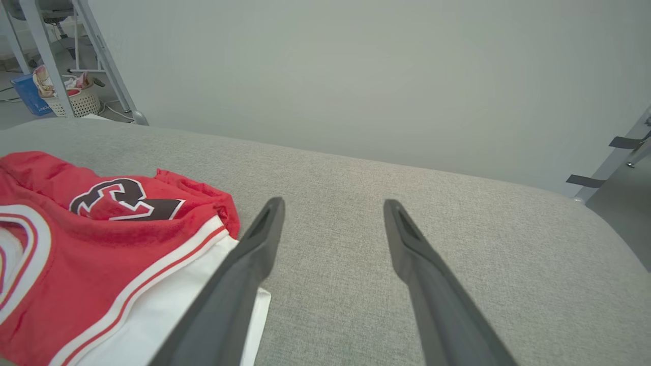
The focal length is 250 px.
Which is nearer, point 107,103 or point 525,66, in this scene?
point 525,66

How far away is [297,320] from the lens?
193 millimetres

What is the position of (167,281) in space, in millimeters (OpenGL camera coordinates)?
(-124, -79, -196)

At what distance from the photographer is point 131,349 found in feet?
0.556

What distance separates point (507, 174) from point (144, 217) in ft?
2.023

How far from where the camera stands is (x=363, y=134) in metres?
0.558

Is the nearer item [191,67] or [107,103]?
[191,67]

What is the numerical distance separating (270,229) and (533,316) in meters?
0.244

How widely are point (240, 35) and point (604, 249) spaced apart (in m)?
0.663

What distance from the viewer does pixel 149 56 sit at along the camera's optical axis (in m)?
0.615

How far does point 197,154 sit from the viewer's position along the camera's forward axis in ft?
1.228

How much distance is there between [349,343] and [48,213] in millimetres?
298

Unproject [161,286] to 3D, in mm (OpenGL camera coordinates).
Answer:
(-128, -82, -194)

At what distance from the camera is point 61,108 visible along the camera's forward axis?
3.908ft

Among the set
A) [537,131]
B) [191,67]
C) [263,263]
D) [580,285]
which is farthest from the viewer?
[191,67]

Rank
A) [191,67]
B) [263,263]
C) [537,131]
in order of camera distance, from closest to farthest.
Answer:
[263,263] → [537,131] → [191,67]

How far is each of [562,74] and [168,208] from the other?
0.575 m

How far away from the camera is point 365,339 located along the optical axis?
185 millimetres

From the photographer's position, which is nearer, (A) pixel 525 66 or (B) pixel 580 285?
(B) pixel 580 285

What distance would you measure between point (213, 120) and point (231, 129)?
57mm

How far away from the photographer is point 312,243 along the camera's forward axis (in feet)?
0.817

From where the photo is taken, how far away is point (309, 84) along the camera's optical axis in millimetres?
527

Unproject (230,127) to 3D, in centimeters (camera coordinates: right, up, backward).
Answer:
(-25.4, 14.8, -67.7)
